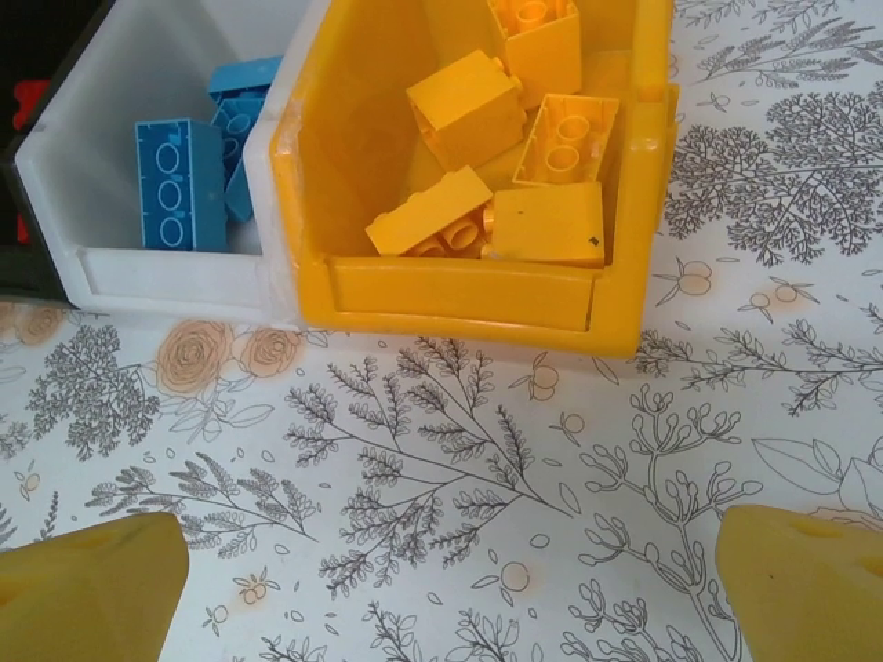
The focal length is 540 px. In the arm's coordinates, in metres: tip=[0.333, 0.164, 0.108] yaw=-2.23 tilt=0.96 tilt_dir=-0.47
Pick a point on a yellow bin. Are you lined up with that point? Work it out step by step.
Yellow bin: at (469, 293)
Going straight down, the gripper lands at: (528, 573)
Offset right in the picture ≈ -0.006 m
Offset up in the picture ≈ 0.083 m
Picture right, in the arm's axes = (cos(yaw), sin(yaw)) = (cos(-2.23), sin(-2.23)) = (-0.612, -0.790)
Picture up, in the arm's axes = (-sin(yaw), cos(yaw)) = (0.790, -0.612)
Move = offset right · picture right + offset up · picture up = -0.006 · (-0.612, -0.790) + 0.083 · (0.790, -0.612) = (0.069, -0.046) m
Target = tip + move = (0.333, 0.164) + (0.069, -0.046) = (0.402, 0.118) m
Length of the move = √(0.069² + (-0.046)²) = 0.083 m
Lined up (within 0.02 m)? 0.083 ≥ 0.02, so no
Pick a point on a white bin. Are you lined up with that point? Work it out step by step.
White bin: at (166, 269)
Going straight down, the gripper lands at: (528, 573)
Offset right in the picture ≈ -0.130 m
Offset up in the picture ≈ 0.113 m
Picture right, in the arm's axes = (cos(yaw), sin(yaw)) = (cos(-2.23), sin(-2.23)) = (-0.612, -0.790)
Picture up, in the arm's axes = (-sin(yaw), cos(yaw)) = (0.790, -0.612)
Move = offset right · picture right + offset up · picture up = -0.130 · (-0.612, -0.790) + 0.113 · (0.790, -0.612) = (0.169, 0.034) m
Target = tip + move = (0.333, 0.164) + (0.169, 0.034) = (0.502, 0.198) m
Length of the move = √(0.169² + 0.034²) = 0.172 m
Lined up (within 0.02 m)? 0.172 ≥ 0.02, so no
